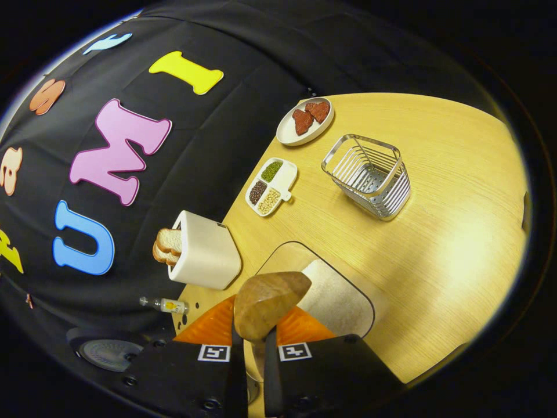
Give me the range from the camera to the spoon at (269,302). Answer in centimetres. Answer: Close to 7.9 cm.
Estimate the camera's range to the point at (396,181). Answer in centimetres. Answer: Approximately 19.2 cm.
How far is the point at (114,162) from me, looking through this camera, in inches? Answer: Maybe 17.1 in.
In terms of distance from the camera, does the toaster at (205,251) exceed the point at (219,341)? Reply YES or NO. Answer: YES.
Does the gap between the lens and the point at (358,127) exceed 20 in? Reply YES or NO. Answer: NO.
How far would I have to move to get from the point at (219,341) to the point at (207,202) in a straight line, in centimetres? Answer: Somewhere around 65.9 cm.
